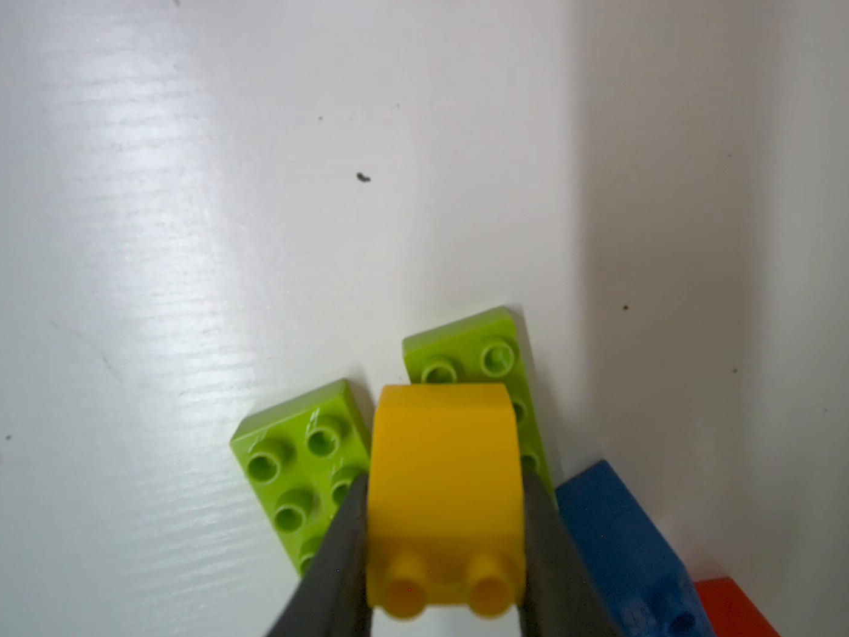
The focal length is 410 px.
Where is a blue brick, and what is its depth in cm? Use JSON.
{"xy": [632, 561], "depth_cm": 10.8}
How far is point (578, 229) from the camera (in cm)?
11.6
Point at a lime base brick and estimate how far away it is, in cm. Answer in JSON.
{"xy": [299, 447], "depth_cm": 10.9}
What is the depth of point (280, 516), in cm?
11.1
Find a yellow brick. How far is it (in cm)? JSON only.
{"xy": [445, 493], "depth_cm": 8.2}
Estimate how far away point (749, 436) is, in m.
0.142
